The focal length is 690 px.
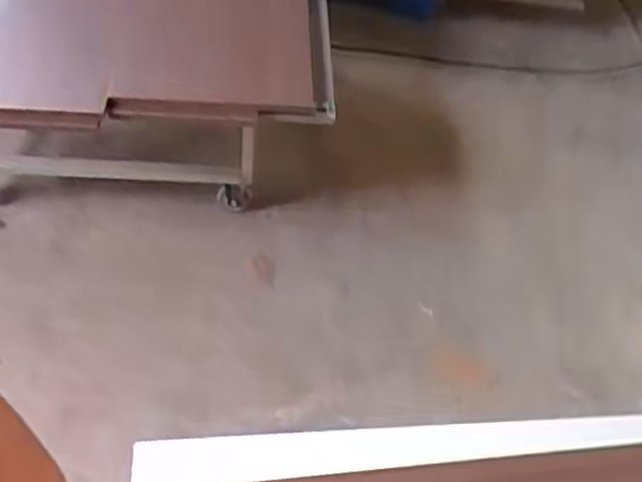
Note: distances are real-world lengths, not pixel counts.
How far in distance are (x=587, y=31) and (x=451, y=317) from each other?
118.2 cm

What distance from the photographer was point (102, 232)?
174.7 cm

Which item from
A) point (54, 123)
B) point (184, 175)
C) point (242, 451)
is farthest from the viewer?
point (184, 175)

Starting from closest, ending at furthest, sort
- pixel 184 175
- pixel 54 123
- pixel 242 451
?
pixel 242 451
pixel 54 123
pixel 184 175

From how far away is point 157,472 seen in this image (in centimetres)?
94.7

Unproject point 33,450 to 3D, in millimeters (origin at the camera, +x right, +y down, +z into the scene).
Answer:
(-181, 132, 418)

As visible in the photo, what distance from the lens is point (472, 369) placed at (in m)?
1.751

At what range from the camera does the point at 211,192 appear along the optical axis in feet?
5.665

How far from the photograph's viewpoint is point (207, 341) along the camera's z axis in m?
1.609

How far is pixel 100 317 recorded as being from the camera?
1.662 metres

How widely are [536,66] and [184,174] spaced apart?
1.237 metres

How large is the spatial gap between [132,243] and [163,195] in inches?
5.90

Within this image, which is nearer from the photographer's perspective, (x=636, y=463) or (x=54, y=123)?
(x=636, y=463)

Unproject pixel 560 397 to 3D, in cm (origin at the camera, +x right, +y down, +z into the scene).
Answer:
(53.5, 35.2, 152.2)

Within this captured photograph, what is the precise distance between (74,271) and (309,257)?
1.936ft

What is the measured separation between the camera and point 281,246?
5.734ft

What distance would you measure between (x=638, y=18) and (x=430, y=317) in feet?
4.481

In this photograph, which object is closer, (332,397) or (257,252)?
(332,397)

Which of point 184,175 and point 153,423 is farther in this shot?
point 184,175

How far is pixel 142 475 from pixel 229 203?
3.075 ft

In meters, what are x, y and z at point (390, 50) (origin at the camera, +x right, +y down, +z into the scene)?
(0.210, -0.572, 2.151)

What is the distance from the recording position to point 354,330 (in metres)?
1.734

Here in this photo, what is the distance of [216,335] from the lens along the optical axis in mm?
1614
